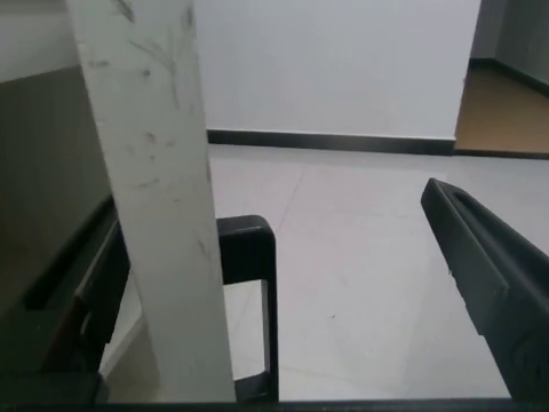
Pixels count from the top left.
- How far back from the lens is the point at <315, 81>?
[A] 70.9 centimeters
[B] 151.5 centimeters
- [B] 151.5 centimeters
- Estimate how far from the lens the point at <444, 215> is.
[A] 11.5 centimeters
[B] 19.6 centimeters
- [A] 11.5 centimeters
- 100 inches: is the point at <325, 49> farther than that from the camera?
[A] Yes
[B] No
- [B] No
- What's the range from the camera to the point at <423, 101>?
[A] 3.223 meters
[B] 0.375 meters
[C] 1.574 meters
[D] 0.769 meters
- [C] 1.574 meters
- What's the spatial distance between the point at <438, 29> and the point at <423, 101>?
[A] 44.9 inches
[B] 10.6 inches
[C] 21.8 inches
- [B] 10.6 inches
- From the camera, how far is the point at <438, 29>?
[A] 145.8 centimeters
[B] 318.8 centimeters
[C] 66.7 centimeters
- [A] 145.8 centimeters
